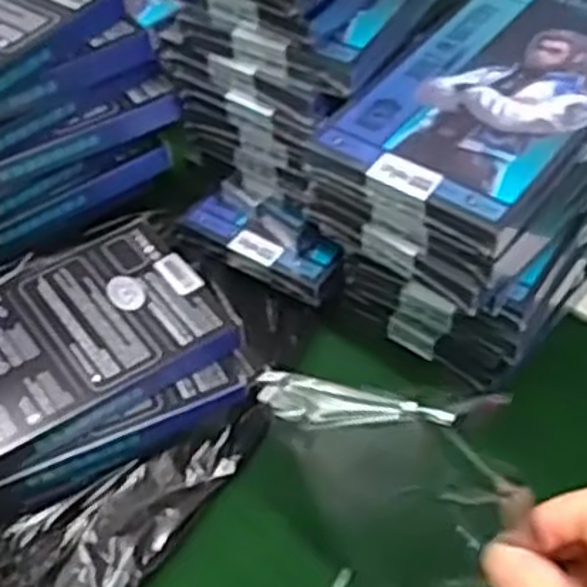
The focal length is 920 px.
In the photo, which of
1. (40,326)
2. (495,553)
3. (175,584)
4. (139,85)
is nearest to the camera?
(495,553)

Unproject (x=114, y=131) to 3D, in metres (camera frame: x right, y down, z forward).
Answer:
(-0.094, -0.085, 0.489)

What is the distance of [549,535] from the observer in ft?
1.173

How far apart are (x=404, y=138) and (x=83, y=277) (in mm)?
177

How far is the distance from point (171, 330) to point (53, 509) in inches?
3.98

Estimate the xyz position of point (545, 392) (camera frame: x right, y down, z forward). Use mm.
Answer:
(139, 56, 515)

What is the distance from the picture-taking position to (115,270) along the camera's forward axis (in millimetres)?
468

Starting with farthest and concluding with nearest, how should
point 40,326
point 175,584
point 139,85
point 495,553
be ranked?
point 139,85 → point 40,326 → point 175,584 → point 495,553

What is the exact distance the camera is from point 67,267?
470mm

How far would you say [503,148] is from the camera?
394mm

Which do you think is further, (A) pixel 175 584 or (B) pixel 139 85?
(B) pixel 139 85

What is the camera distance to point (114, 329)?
44.2cm

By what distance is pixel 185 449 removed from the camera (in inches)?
17.14

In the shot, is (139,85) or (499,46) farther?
(139,85)

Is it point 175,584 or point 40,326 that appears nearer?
point 175,584

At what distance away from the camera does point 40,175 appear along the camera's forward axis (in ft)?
1.563

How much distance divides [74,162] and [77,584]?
0.217 metres

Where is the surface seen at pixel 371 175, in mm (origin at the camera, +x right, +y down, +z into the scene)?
(32, -48, 387)

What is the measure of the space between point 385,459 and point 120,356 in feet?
0.435

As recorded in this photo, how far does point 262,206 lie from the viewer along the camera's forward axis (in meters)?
0.509

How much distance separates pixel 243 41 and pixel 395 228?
0.384 ft

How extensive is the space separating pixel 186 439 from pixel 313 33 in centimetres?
19.5

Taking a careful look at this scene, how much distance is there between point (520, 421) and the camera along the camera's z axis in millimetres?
521
